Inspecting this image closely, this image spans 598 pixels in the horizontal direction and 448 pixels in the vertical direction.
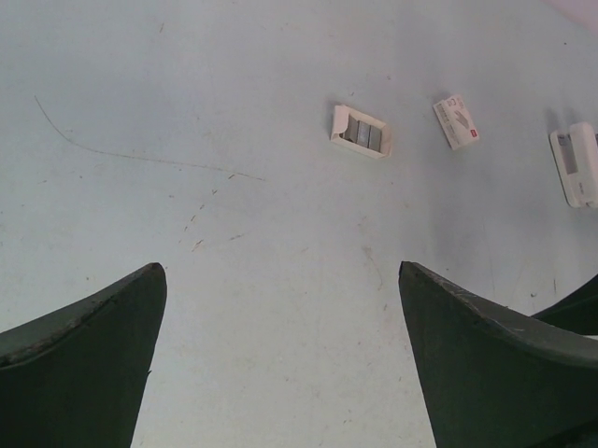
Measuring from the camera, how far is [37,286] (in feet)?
0.77

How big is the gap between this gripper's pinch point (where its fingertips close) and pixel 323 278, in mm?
188

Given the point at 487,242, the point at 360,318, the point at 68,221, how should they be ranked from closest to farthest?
1. the point at 68,221
2. the point at 360,318
3. the point at 487,242

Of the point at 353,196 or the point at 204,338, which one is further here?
the point at 353,196

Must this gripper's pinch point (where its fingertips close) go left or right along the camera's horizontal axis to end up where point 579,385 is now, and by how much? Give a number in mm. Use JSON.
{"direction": "right", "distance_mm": 48}

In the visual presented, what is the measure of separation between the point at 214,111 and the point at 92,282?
0.510 ft

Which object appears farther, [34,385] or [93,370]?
[93,370]

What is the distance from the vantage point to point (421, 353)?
5.14 inches

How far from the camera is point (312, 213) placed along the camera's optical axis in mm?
340

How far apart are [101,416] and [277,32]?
345mm

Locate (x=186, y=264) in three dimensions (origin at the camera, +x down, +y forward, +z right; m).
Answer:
(0.029, 0.281, -0.080)

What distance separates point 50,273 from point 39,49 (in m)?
0.15

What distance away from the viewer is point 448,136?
1.443 ft

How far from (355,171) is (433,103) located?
0.15 meters

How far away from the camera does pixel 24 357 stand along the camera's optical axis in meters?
0.07

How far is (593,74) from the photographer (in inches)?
25.57

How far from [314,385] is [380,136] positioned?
0.764ft

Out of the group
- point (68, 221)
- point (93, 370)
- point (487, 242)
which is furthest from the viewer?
point (487, 242)

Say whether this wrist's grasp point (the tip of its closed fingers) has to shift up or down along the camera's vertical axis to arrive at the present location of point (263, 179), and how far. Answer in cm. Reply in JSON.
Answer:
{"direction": "up", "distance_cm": 5.4}

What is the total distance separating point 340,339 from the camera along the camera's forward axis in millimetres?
329

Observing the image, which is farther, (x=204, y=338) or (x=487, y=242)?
(x=487, y=242)

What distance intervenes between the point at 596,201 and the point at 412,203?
0.950ft

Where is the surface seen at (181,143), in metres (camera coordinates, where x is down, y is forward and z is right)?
(-0.060, 0.296, -0.087)

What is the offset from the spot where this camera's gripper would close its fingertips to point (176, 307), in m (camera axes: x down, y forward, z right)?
(0.039, 0.122, -0.078)

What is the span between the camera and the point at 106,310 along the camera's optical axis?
0.10 m

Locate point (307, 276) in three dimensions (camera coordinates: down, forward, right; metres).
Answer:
(0.043, 0.326, 0.007)

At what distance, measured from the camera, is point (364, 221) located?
365 mm
